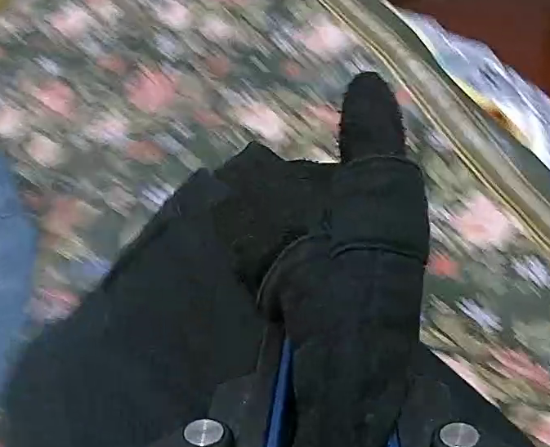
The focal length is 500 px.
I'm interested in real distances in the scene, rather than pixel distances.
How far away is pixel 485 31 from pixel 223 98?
58.76 inches

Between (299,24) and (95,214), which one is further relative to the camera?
(299,24)

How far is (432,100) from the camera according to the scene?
462mm

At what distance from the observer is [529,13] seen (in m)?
1.651

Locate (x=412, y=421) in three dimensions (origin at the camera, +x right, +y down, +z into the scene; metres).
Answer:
(0.023, 0.034, 0.080)

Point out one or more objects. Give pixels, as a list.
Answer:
- black pants (358, 260)

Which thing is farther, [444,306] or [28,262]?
[28,262]

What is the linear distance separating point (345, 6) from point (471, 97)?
0.625 feet

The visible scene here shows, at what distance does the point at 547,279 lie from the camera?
33.6cm

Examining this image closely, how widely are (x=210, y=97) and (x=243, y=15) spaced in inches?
6.57

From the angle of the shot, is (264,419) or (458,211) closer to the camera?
(264,419)

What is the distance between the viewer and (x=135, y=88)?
52.6cm

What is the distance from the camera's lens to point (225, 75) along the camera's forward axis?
1.678 ft

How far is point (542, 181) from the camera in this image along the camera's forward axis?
40.1 centimetres

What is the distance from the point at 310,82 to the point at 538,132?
0.781 ft

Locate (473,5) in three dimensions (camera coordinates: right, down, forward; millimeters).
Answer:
(754, -852, 1712)

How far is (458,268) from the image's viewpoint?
0.362 metres

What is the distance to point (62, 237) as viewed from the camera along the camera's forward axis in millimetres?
334
